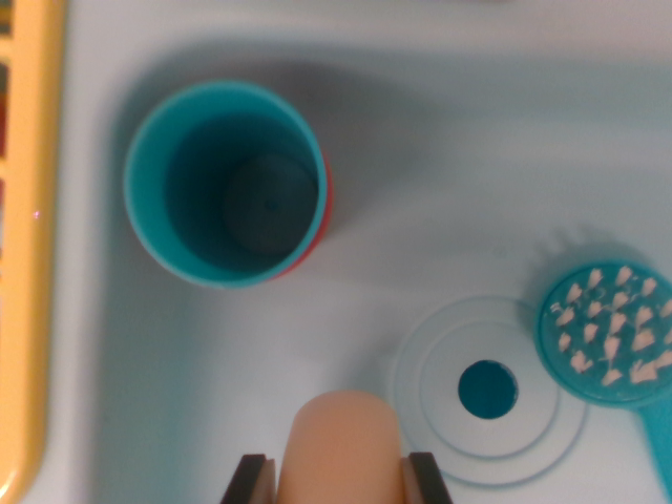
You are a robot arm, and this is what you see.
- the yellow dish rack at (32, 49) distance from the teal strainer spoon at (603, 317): 0.155 meters
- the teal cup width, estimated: 0.041 meters
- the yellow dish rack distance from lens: 0.133 meters
